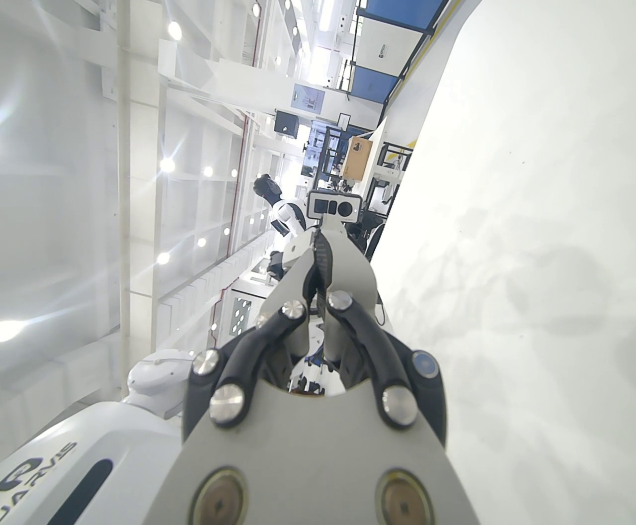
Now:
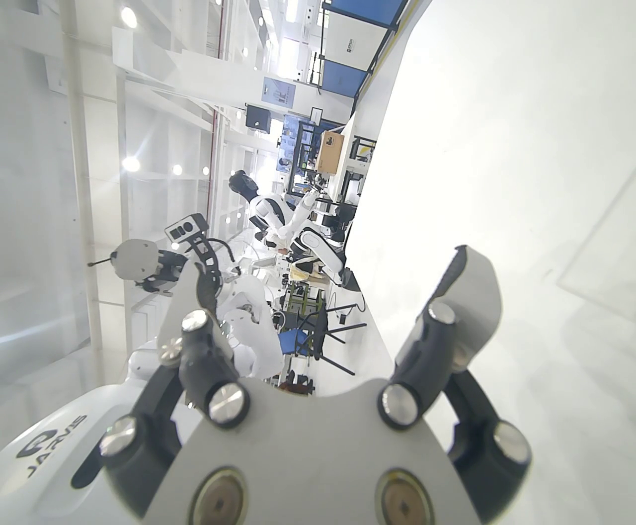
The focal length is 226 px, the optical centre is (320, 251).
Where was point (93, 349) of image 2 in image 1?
[122, 336]
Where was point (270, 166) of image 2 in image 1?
[295, 170]
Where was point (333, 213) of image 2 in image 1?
[356, 219]
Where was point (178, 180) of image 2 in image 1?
[208, 181]
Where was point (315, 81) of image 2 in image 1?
[344, 88]
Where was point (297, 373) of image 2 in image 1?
[309, 380]
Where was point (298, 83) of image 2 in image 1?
[327, 89]
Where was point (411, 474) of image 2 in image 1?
on the gripper
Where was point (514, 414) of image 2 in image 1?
out of view
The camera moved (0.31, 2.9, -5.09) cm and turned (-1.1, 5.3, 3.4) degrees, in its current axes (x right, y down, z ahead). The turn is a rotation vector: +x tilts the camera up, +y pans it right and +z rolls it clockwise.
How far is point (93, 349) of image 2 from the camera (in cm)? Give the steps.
Match in image 1: (122, 336)
Lens distortion: too large to triangulate
Estimated depth ~ 336.6 cm
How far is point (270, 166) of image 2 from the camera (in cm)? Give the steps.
Match in image 1: (295, 170)
Lens distortion: small
Without the rotation = (295, 170) rotated by (1.1, -5.3, -3.4) degrees = (268, 166)
Disparity in x = 268 - 270 = -2 px, too small to triangulate
Estimated depth ~ 541.6 cm
